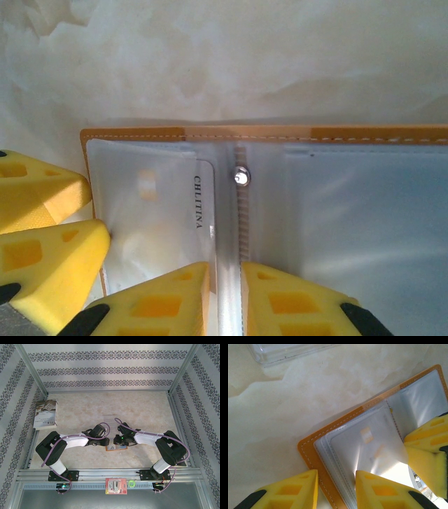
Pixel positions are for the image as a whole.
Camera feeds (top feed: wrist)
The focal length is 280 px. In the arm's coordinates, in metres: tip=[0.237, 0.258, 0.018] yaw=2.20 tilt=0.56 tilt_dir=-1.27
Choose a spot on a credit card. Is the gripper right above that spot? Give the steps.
Credit card: at (175, 210)
Spot straight below the gripper: (236, 264)
Offset right in the image ≈ -0.026 m
Offset up in the image ≈ 0.015 m
Image right, in the arm's axes = (cos(yaw), sin(yaw)) = (cos(2.20), sin(2.20)) = (-0.589, 0.808)
Image up, in the arm's axes = (-sin(yaw), cos(yaw)) = (-0.808, -0.589)
Move = offset right * image right + offset up * image up = -0.026 * (-0.589, 0.808) + 0.015 * (-0.808, -0.589) = (0.003, -0.030) m
New position = tip + move = (0.237, 0.258) + (0.003, -0.030) = (0.240, 0.228) m
Distance to move = sqrt(0.003^2 + (-0.030)^2) = 0.030 m
Lined up (within 0.02 m)? 0.030 >= 0.02, so no
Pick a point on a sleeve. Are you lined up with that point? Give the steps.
Sleeve: at (364, 210)
Spot straight below the gripper: (236, 264)
Offset right in the image ≈ 0.038 m
Offset up in the image ≈ 0.029 m
Image right, in the arm's axes = (cos(yaw), sin(yaw)) = (cos(2.20), sin(2.20)) = (-0.589, 0.808)
Image up, in the arm's axes = (-sin(yaw), cos(yaw)) = (-0.808, -0.589)
Move = offset right * image right + offset up * image up = 0.038 * (-0.589, 0.808) + 0.029 * (-0.808, -0.589) = (-0.046, 0.014) m
New position = tip + move = (0.237, 0.258) + (-0.046, 0.014) = (0.191, 0.272) m
Distance to move = sqrt((-0.046)^2 + 0.014^2) = 0.048 m
Lined up (within 0.02 m)? 0.048 >= 0.02, so no
